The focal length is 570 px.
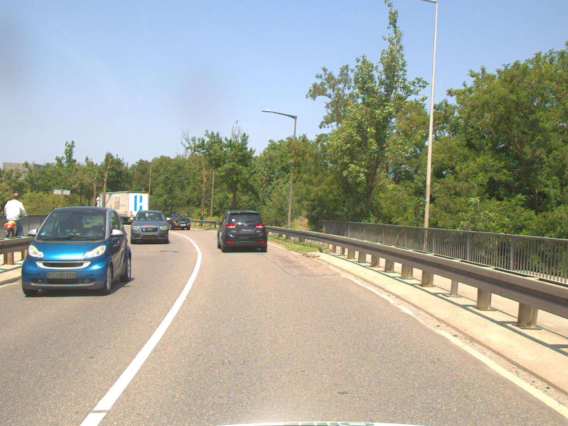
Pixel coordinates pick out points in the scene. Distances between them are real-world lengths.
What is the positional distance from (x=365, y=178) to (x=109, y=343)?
21029mm

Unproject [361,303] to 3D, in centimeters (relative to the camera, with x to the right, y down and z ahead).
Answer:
(131, 145, 964)

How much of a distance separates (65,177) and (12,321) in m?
59.9

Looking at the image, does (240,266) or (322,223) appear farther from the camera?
(322,223)

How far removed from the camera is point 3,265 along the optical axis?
14.3m

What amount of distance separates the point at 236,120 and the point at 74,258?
3849 cm

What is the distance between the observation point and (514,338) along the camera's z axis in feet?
21.6

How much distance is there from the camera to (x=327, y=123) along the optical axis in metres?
33.1

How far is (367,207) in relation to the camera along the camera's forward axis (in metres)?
28.7

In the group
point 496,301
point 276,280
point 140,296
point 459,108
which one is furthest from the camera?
point 459,108

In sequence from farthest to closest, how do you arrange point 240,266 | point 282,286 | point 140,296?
point 240,266
point 282,286
point 140,296

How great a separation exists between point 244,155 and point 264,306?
39644mm

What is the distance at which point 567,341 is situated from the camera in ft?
21.0

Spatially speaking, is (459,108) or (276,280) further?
(459,108)

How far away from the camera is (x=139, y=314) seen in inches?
330

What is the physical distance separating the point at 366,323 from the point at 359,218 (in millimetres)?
21103

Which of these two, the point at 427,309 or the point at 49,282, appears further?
the point at 49,282

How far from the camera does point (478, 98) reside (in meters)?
21.4

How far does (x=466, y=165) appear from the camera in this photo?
20.3 metres

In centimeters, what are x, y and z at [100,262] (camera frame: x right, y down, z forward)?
(-344, 88, 1087)

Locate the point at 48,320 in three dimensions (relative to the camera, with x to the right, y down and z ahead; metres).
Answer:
(-3.26, 1.41, 8.04)

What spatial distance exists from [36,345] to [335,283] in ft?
22.6

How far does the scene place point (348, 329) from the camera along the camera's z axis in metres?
7.42
